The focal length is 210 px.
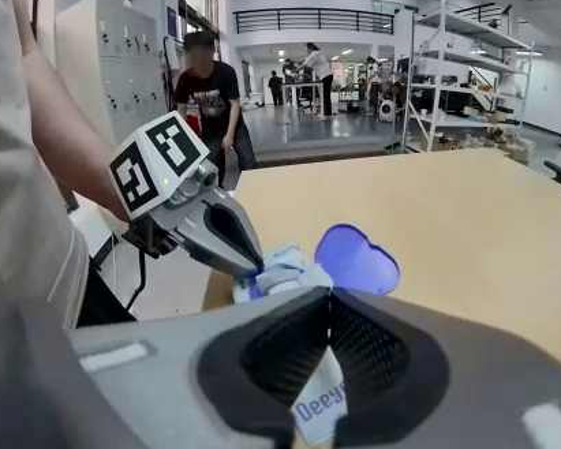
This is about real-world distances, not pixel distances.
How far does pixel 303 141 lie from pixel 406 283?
269.1 cm

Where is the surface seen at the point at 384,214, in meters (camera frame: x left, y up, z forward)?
(-0.204, 0.014, 0.375)

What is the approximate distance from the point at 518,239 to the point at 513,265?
0.272 ft

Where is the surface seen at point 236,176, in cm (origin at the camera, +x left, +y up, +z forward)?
(55.9, 58.3, 257.2)

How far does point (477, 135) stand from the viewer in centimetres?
208.9

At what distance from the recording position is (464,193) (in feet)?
1.232

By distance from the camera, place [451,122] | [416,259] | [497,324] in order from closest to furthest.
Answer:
[497,324] < [416,259] < [451,122]

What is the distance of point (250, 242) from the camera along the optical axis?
263mm

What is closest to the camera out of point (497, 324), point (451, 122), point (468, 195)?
point (497, 324)

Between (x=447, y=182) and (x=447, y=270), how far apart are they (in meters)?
0.329

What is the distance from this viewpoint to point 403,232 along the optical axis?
32.6 cm

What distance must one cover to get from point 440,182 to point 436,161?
0.165 meters

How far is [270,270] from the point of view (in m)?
0.249

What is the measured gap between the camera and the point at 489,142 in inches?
78.34

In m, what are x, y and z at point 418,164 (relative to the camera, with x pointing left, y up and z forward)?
(-0.432, 0.181, 0.533)

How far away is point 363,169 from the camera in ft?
1.808

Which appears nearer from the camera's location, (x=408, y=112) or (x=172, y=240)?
(x=172, y=240)

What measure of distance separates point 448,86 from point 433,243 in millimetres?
2530

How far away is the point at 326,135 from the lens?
9.177 feet

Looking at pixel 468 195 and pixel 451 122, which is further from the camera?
pixel 451 122

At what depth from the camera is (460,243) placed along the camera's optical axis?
0.271 metres

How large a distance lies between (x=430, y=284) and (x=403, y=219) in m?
0.156

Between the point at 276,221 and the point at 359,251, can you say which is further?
the point at 276,221
